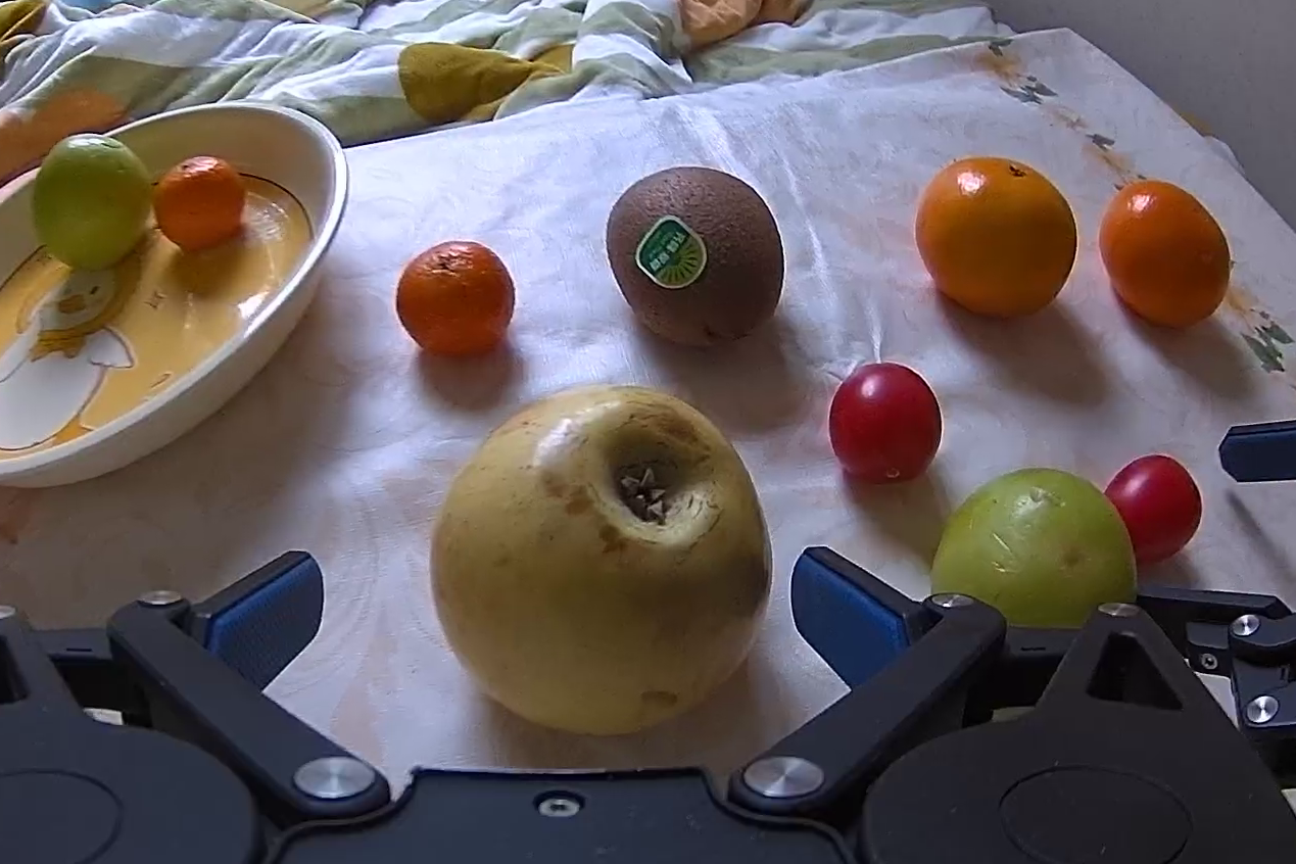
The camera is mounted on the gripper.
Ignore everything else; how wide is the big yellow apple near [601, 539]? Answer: roughly 61 mm
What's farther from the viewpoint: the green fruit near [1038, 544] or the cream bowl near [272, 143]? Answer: the cream bowl
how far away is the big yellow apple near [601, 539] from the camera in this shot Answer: roughly 119 mm
